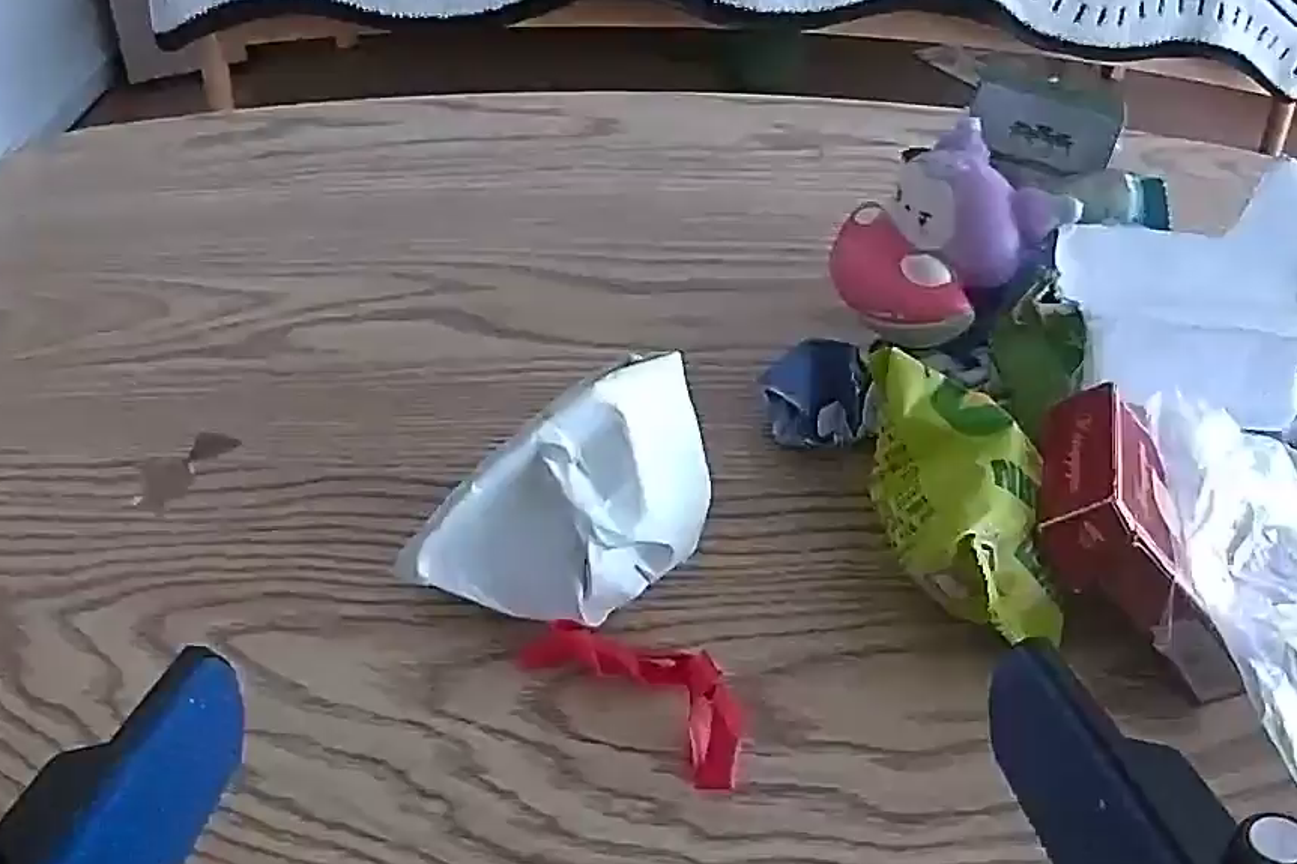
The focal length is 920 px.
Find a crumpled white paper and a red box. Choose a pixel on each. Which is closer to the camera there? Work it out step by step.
Crumpled white paper: at (574, 501), depth ~ 22.5 cm
Red box: at (1115, 501), depth ~ 20.2 cm
Comparison: 20.2 < 22.5
Closer: red box
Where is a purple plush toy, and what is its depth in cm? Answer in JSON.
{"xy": [964, 212], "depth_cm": 26.0}
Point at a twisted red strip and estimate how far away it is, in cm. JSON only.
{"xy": [701, 679], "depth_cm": 22.7}
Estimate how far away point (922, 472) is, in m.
0.236
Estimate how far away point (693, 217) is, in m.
0.412
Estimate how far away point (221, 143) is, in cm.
48.0
